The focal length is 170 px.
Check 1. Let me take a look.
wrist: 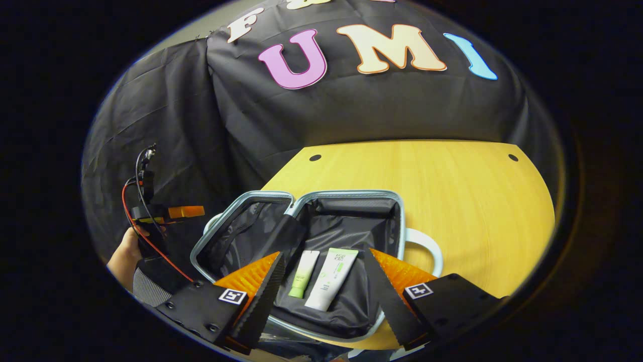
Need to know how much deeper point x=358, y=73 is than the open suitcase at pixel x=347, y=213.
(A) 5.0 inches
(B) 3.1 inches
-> (B)
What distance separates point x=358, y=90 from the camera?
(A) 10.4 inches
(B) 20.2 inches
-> (B)
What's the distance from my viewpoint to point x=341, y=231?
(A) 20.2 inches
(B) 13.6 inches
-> (B)
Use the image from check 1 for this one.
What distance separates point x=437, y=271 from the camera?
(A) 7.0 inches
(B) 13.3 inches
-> (A)
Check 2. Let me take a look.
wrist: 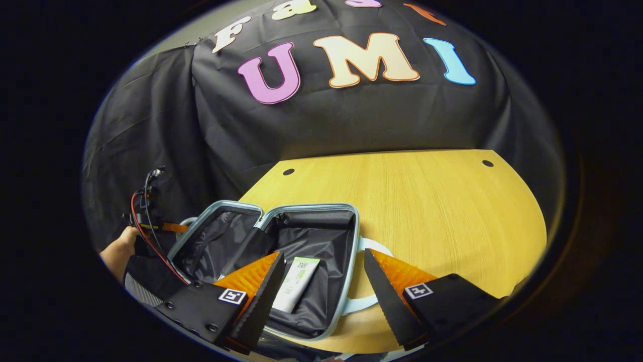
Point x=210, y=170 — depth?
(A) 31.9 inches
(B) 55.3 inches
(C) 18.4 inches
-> (A)
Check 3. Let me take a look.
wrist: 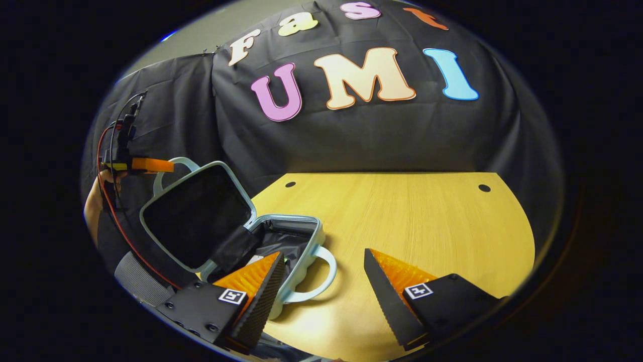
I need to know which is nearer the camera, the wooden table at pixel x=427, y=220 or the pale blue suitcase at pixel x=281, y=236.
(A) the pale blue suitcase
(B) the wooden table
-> (B)
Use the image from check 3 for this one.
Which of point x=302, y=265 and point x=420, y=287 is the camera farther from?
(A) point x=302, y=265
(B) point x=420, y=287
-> (A)
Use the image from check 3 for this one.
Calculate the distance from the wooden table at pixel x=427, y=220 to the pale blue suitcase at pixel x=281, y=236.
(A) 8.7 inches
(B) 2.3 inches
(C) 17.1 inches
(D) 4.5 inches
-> (C)
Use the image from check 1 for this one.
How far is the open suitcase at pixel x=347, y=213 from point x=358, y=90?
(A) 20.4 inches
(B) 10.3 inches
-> (A)
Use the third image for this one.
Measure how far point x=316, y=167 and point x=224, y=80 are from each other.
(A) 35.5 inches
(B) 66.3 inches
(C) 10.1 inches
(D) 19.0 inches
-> (A)
